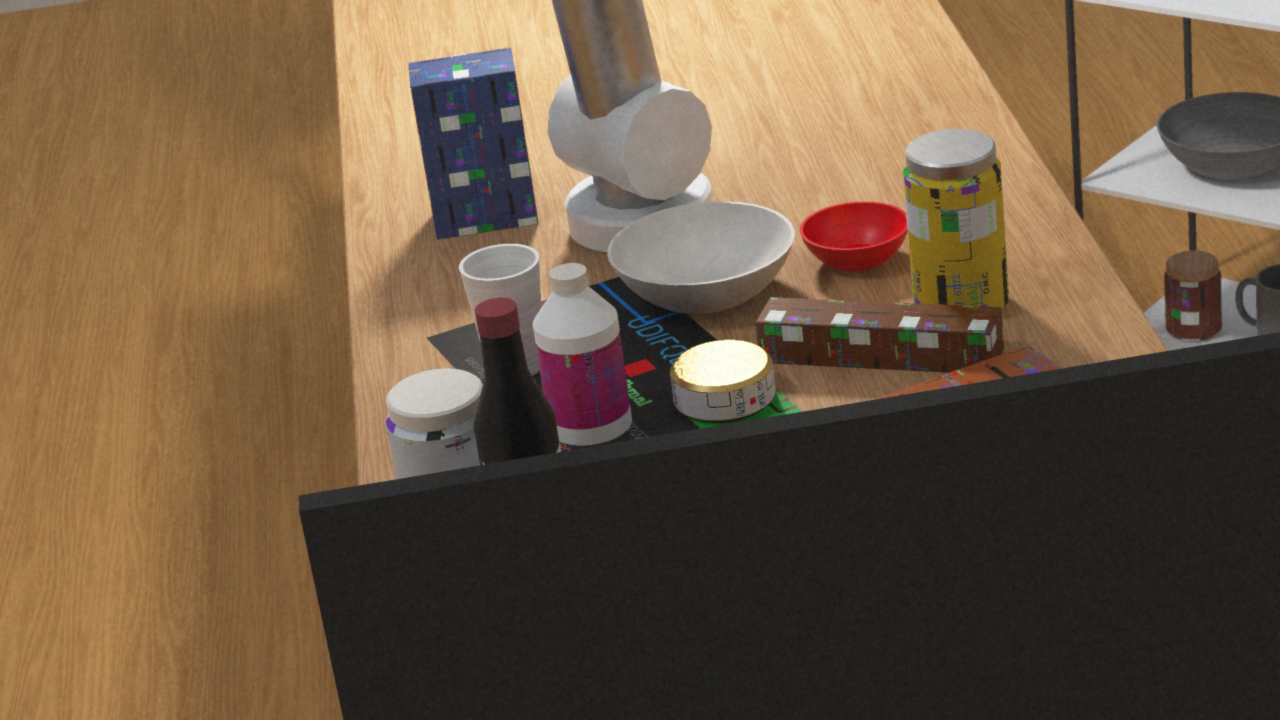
Work out how far the bottle at x=581, y=360 is from the jar at x=956, y=219. Measure in metres. Answer in JSON.
Answer:
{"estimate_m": 0.34}
Which one's nearer, the point at x=197, y=365 or the bottle at x=581, y=360? Answer in JSON.
Answer:
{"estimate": "bottle at x=581, y=360"}
Quick one: depth of the jar at x=956, y=219 (metres)? Answer in JSON.
Answer:
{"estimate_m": 2.21}
I want to know how far the box at x=879, y=334 is from the camera. Measure in metres. Answer in JSON.
Answer:
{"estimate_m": 2.20}
Less than 1 metre between the lens and the point at x=1121, y=409? Answer in JSON.
Answer:
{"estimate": false}
